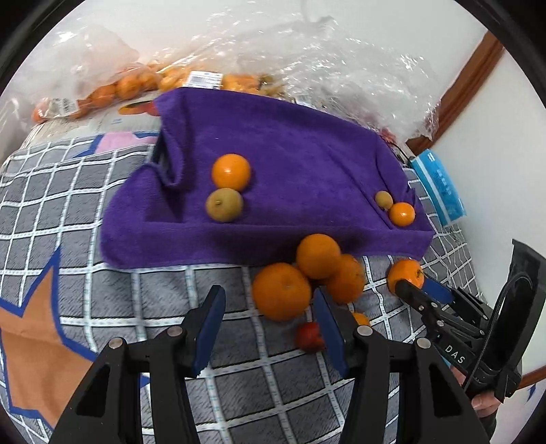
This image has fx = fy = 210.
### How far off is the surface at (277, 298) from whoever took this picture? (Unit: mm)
130 mm

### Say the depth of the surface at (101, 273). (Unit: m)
0.111 m

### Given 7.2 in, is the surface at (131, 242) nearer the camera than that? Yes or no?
yes

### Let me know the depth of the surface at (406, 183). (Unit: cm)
26.0 cm

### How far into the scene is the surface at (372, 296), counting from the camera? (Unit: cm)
18.3 cm

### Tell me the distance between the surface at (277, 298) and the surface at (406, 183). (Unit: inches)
10.6 in

